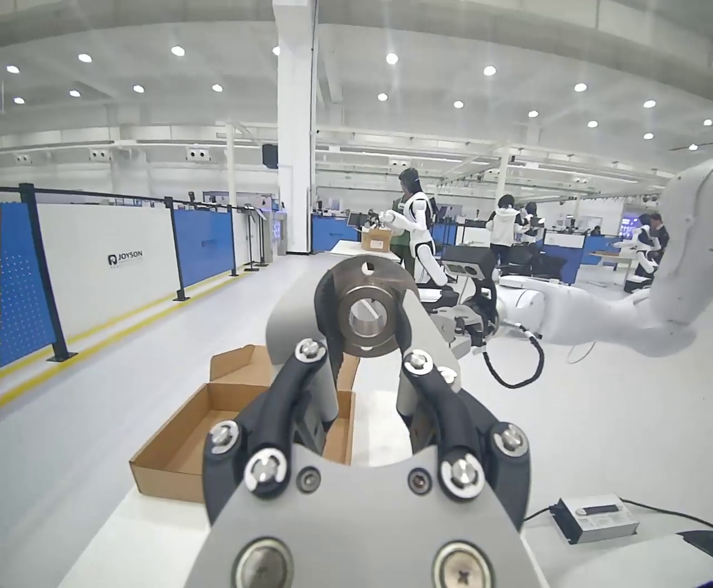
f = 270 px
Estimate the real-world distance between the grey power adapter at (599,518) and the flange at (365,318). Roughly is fine.
about 1.2 m
Camera-to-grey power adapter at (599,518) range? Roughly is fine.
about 0.8 m
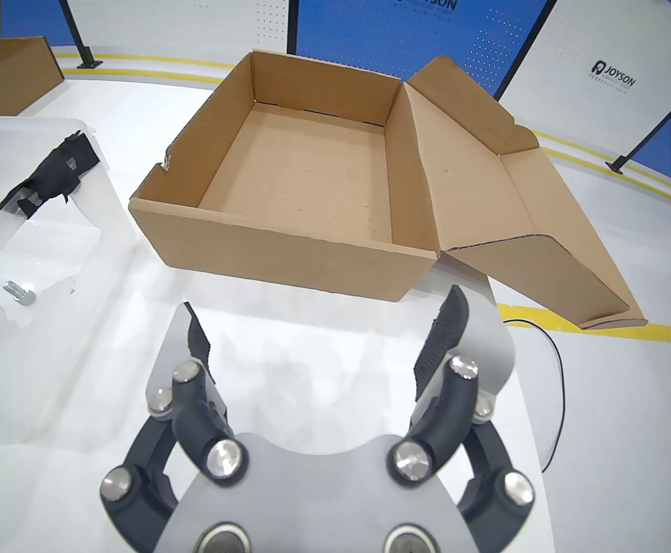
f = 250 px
Estimate the real-world distance between the point at (549,344) and the point at (468,184). Roughly is fine.
about 1.2 m
Camera-to-point at (63,65) range? Roughly is fine.
about 1.4 m
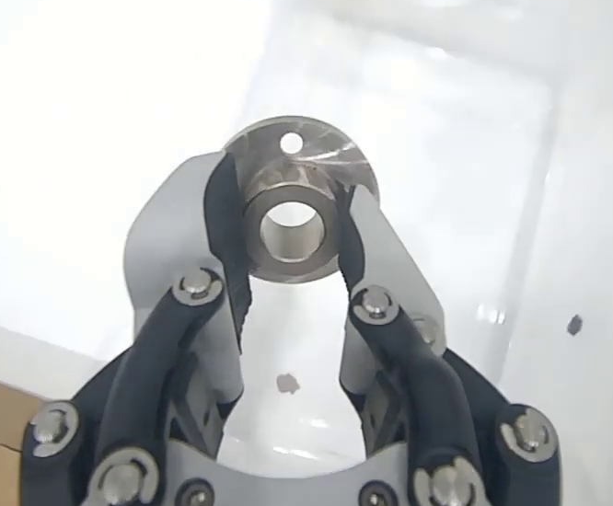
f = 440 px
Estimate the real-world distance between the point at (52,186) and the metal bushing at (296,151). Roughly is fine.
about 0.2 m
Camera-to-point at (442,185) range? Roughly is fine.
about 0.3 m
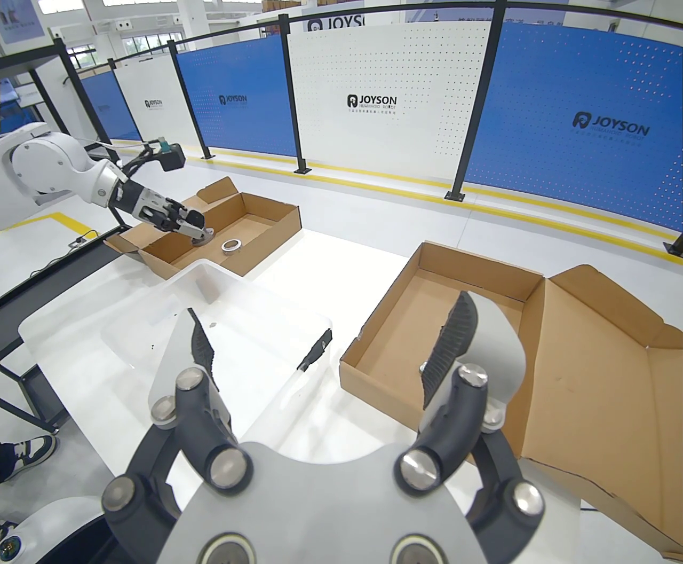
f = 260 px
Estimate the real-world distance between the point at (367,12) and the point at (345,390). Roughly is fine.
about 2.3 m
Camera-to-point at (238,402) range? Roughly is fine.
about 0.4 m
